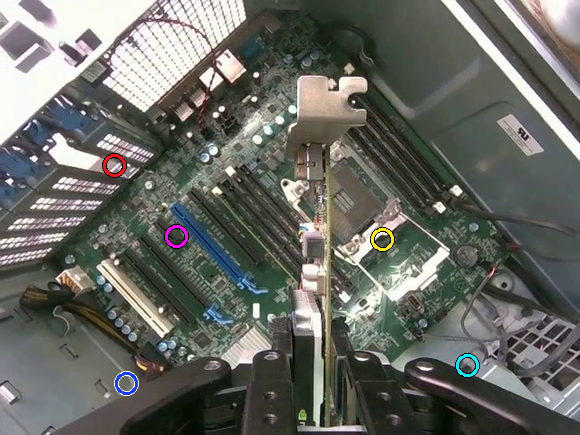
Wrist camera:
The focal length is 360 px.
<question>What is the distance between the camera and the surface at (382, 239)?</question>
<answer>0.324m</answer>
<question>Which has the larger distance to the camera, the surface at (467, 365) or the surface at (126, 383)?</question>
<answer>the surface at (467, 365)</answer>
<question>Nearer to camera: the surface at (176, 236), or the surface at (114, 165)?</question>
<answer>the surface at (114, 165)</answer>
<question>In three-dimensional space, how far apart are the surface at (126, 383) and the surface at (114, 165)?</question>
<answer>0.179m</answer>
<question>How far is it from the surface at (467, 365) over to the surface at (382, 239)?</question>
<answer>0.153m</answer>
